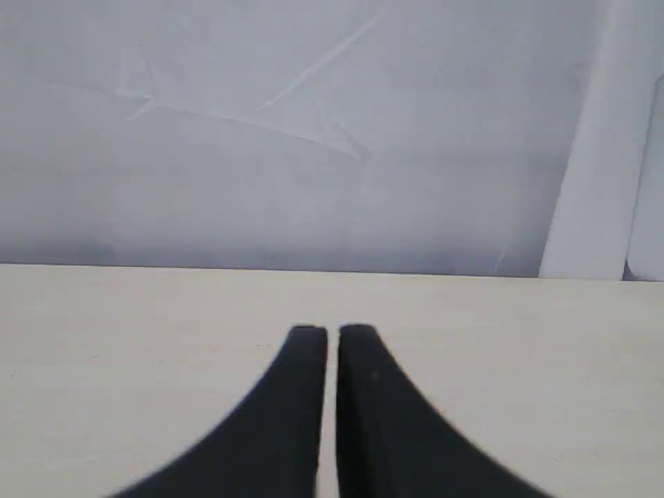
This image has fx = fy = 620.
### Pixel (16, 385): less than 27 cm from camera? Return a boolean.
false

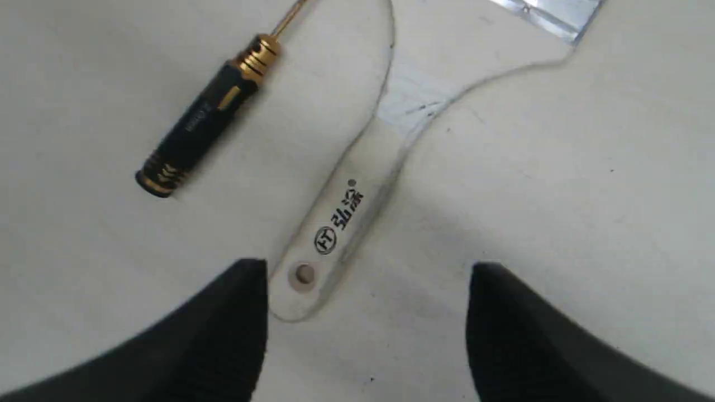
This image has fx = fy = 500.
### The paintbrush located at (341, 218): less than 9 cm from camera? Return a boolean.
false

